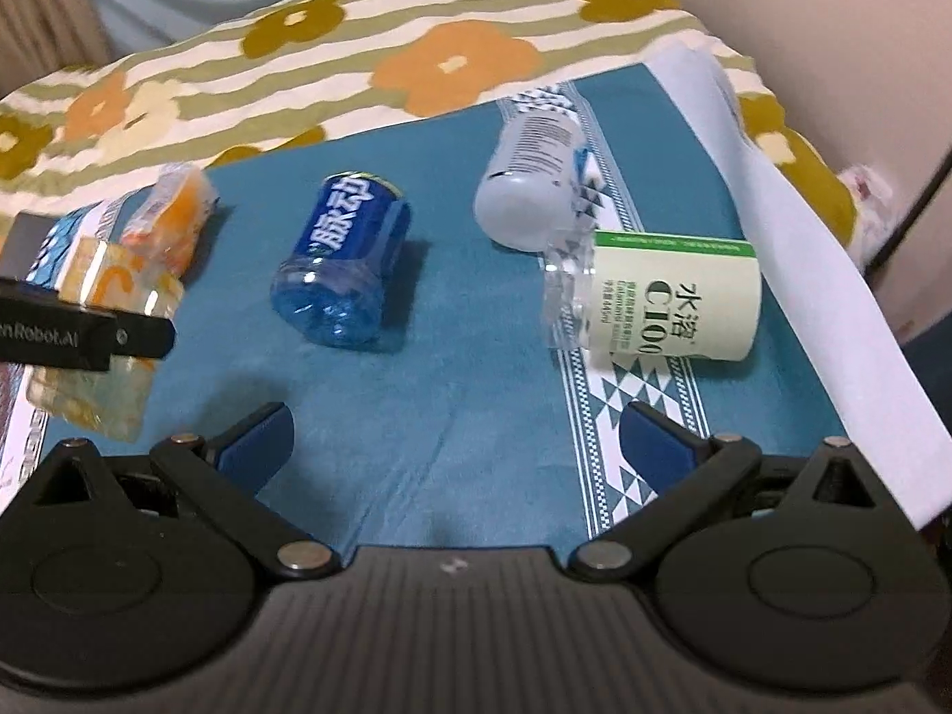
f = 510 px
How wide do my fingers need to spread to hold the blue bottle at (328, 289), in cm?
6 cm
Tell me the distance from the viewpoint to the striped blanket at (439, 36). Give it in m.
0.86 m
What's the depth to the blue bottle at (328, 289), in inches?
10 in
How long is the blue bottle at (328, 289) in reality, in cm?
10 cm
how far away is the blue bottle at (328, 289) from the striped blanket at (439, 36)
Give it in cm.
76 cm
